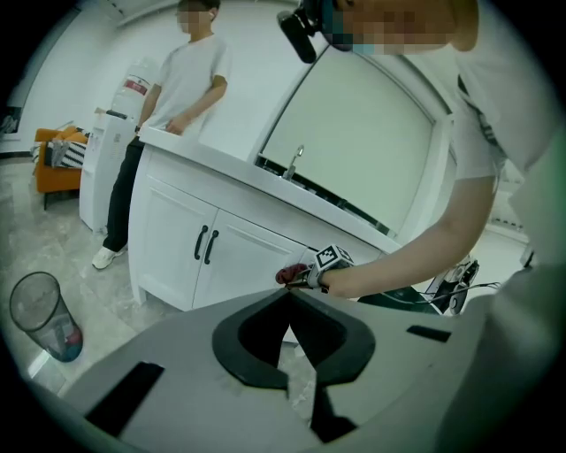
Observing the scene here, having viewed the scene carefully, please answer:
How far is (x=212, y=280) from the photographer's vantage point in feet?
1.32

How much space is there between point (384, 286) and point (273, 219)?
0.31 m

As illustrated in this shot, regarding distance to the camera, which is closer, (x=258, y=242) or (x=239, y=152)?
(x=258, y=242)

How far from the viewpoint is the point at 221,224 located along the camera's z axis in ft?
1.18

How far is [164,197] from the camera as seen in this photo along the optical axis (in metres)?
0.32

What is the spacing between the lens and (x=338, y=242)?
0.41 m

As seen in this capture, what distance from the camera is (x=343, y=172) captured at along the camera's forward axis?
3.095ft

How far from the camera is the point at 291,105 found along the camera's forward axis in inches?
31.87

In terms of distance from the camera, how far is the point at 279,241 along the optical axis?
1.280ft

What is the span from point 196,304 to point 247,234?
15.06 inches

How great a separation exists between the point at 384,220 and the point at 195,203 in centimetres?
138.8

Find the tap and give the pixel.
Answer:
(292, 164)

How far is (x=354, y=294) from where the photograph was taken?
25.1 centimetres

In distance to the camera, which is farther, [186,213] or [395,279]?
[186,213]

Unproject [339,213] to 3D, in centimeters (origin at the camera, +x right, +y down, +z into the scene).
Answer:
(14.5, -3.2, 34.8)

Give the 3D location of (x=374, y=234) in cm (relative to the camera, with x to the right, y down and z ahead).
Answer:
(28.2, 3.0, 37.9)

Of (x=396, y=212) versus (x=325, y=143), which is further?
(x=396, y=212)

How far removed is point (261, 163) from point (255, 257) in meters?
0.79
